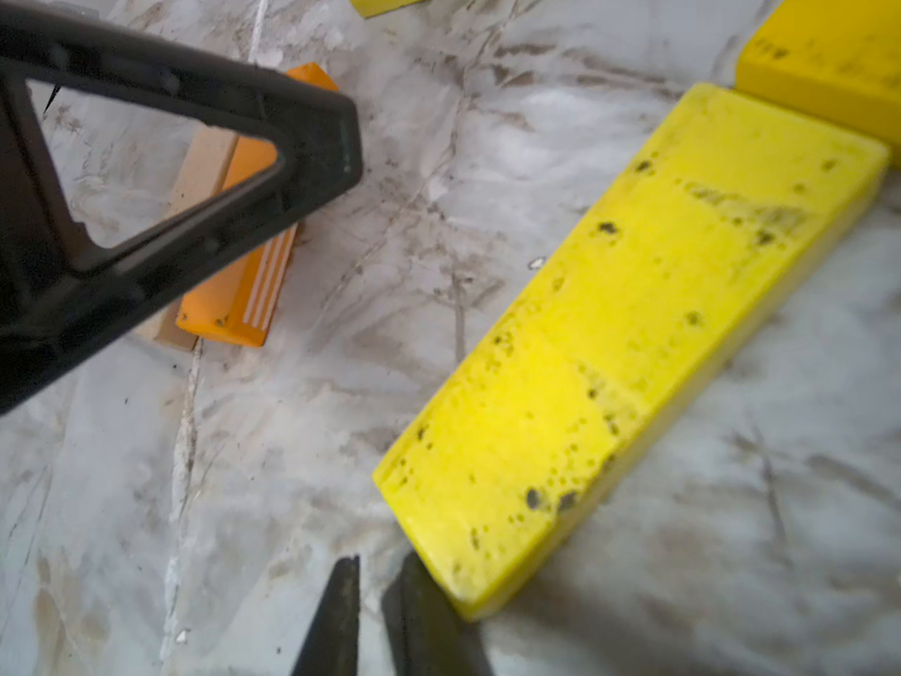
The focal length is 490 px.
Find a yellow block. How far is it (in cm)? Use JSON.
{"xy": [745, 188], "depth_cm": 7.5}
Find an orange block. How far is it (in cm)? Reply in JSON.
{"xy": [229, 307], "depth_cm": 14.0}
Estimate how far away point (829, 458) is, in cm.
7.0
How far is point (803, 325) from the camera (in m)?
0.077
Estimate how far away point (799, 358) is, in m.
0.076
